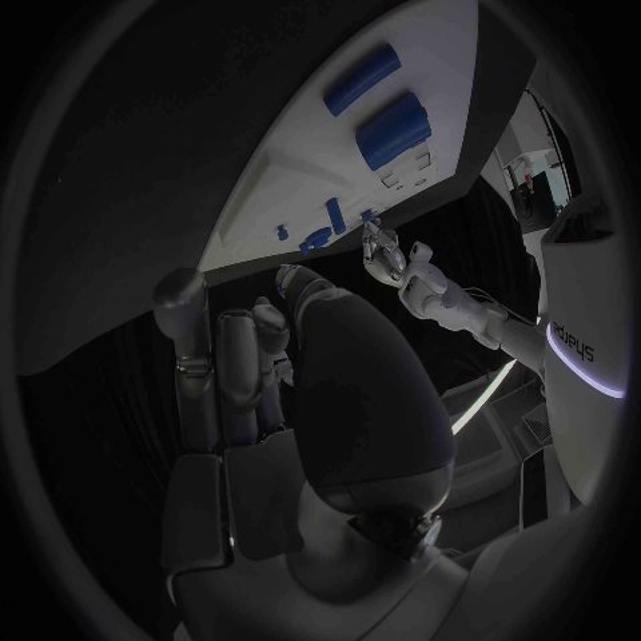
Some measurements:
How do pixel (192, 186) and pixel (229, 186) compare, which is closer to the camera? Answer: pixel (192, 186)
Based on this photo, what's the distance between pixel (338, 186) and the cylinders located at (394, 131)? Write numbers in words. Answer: nine centimetres
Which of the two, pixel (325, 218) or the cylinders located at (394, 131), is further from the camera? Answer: pixel (325, 218)
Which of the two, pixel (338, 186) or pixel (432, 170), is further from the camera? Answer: pixel (432, 170)
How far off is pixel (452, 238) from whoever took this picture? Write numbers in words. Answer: one hundred twelve centimetres
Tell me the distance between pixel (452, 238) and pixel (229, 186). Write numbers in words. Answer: one hundred fifty-seven centimetres
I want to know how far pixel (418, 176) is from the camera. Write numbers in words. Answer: twenty-five centimetres
